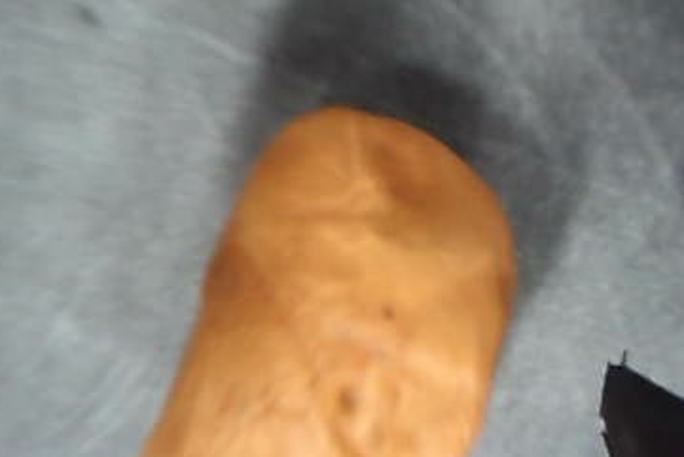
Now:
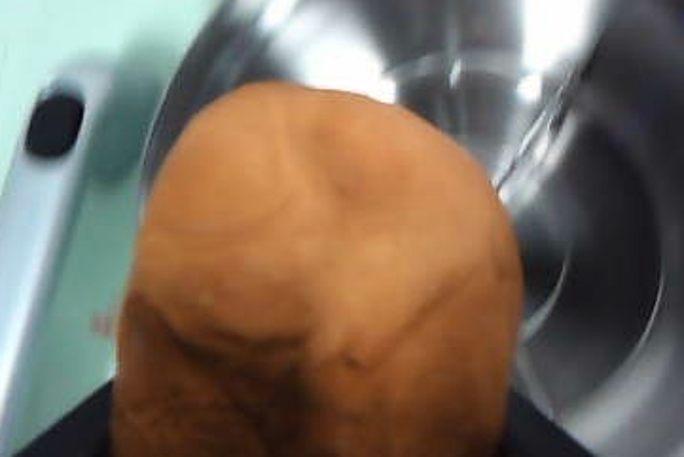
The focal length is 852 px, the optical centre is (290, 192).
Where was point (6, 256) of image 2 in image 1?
out of view
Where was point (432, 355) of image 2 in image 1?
moved
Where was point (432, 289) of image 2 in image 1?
moved
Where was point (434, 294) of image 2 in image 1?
moved
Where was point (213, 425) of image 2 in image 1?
moved
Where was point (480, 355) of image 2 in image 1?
moved
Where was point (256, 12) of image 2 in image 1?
out of view
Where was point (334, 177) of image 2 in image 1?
moved
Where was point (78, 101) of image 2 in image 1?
out of view
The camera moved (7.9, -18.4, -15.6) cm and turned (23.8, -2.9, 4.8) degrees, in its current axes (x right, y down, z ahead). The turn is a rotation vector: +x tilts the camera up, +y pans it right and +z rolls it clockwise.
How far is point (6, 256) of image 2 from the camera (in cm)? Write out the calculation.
Match in image 1: out of view, so can't triangulate
Depth: about 23.7 cm
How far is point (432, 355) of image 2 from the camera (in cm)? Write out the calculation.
Match in image 1: it moved, so can't triangulate
Depth: about 9.1 cm
